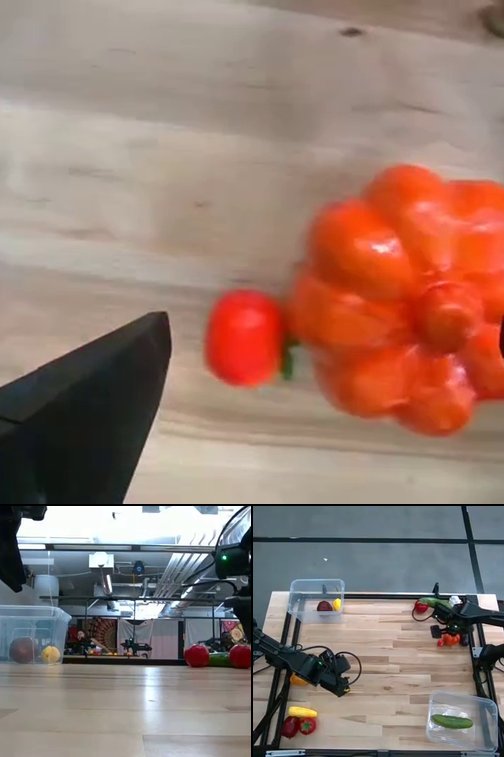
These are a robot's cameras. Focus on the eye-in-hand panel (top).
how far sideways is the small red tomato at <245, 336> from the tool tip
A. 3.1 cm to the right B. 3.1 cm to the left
B. 3.1 cm to the left
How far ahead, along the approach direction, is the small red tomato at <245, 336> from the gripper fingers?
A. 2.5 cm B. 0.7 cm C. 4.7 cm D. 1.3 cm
C. 4.7 cm
